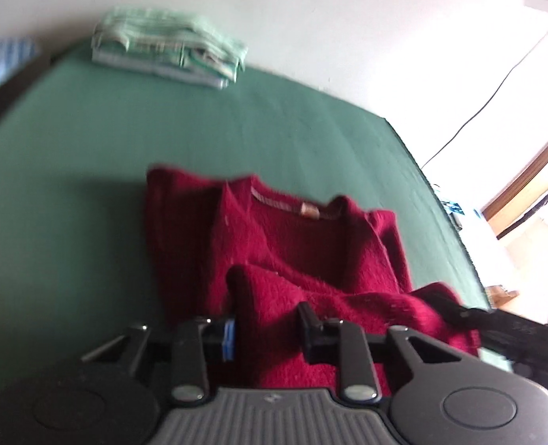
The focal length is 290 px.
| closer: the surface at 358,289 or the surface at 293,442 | surface at 293,442 |
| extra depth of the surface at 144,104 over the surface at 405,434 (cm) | 29.4 |
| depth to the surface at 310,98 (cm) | 59.3 |
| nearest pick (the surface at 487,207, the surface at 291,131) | surface at 291,131 |
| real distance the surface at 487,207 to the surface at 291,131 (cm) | 132.4 |
